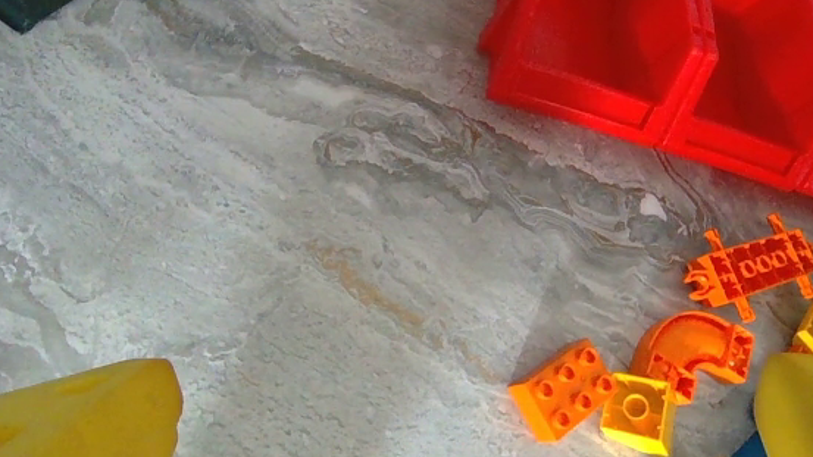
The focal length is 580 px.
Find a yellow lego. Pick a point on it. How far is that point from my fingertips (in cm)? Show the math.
Where the fingertips would meet: at (465, 389), depth ≈ 9.3 cm
Yellow lego: at (637, 418), depth ≈ 30.0 cm
Ahead = object depth − fingertip depth = 30.0 − 9.3 = 20.7 cm
Right of the fingertips ≈ 9.3 cm
Down from the fingertips ≈ 9.3 cm
Total distance = √(ahead² + right² + down²) = √(20.7² + 9.3² + 9.3²) = 24.5 cm
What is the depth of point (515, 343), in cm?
31.4
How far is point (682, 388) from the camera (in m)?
0.325
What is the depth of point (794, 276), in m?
0.382
